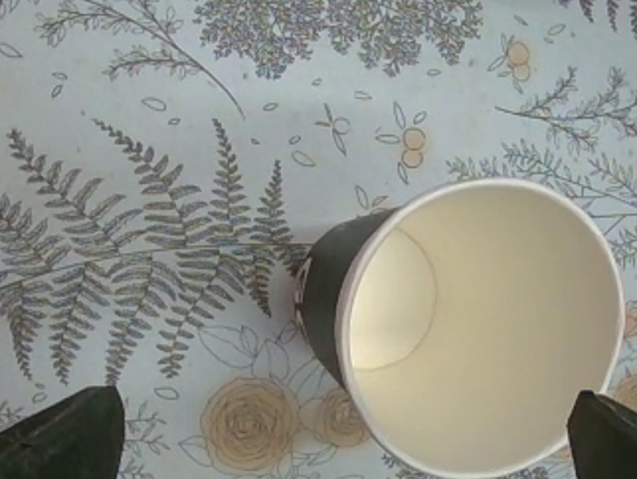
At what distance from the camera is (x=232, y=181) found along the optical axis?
0.998 ft

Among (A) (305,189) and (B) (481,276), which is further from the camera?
(A) (305,189)

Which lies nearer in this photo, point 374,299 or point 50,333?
point 50,333

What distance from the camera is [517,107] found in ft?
1.109

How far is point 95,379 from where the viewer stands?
11.49 inches

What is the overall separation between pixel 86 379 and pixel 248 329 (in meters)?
0.064

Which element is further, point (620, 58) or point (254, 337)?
point (620, 58)

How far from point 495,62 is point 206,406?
18.7 cm

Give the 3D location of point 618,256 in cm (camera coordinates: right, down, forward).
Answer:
(13.9, 0.8, 35.5)

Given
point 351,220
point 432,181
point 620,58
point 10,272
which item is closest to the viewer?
point 10,272

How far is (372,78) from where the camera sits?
31.9 centimetres

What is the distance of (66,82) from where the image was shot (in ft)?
0.942

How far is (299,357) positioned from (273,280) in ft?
0.109

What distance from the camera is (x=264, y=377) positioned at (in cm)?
31.0

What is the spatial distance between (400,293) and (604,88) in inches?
5.27

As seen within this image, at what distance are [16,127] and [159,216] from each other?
0.189 feet

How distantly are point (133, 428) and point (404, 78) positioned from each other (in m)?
0.176

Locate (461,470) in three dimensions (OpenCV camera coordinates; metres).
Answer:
(0.041, 0.066, 0.214)

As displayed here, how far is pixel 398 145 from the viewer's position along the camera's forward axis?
323 mm

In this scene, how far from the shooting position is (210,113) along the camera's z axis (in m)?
0.302

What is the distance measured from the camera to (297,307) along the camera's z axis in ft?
0.973

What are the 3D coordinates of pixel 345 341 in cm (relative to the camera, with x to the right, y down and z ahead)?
(0.7, 2.7, 20.5)

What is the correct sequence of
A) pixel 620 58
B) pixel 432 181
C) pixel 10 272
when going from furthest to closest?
pixel 620 58 → pixel 432 181 → pixel 10 272
